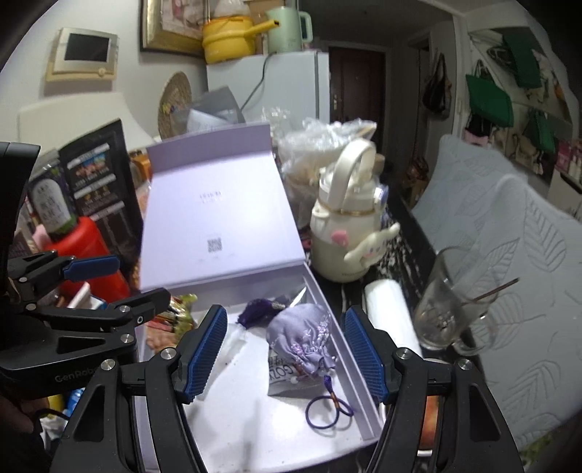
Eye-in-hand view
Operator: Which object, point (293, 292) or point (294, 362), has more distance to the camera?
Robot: point (293, 292)
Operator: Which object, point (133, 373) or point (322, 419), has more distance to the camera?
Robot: point (322, 419)
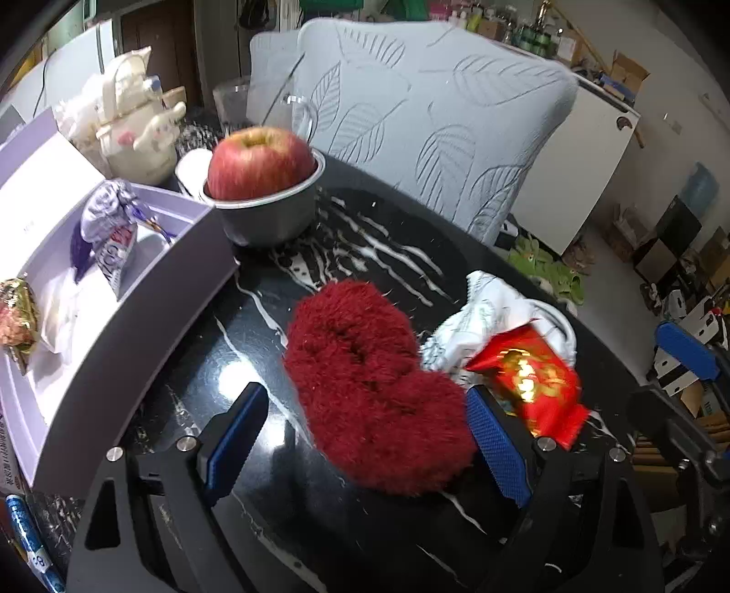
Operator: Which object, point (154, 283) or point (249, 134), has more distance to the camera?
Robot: point (249, 134)
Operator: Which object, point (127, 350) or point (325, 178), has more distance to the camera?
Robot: point (325, 178)
